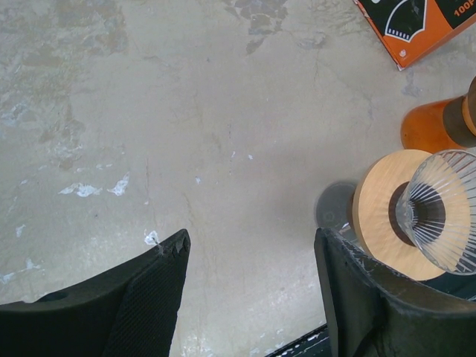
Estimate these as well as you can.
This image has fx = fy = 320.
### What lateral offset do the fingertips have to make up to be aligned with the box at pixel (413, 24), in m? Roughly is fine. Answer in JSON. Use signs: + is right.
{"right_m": 0.19}

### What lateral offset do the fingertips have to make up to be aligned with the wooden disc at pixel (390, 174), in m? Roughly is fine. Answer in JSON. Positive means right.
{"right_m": 0.11}

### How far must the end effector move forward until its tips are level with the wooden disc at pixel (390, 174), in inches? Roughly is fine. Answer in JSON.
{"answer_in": 5}

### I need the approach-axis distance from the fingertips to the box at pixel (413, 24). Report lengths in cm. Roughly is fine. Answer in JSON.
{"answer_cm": 36}

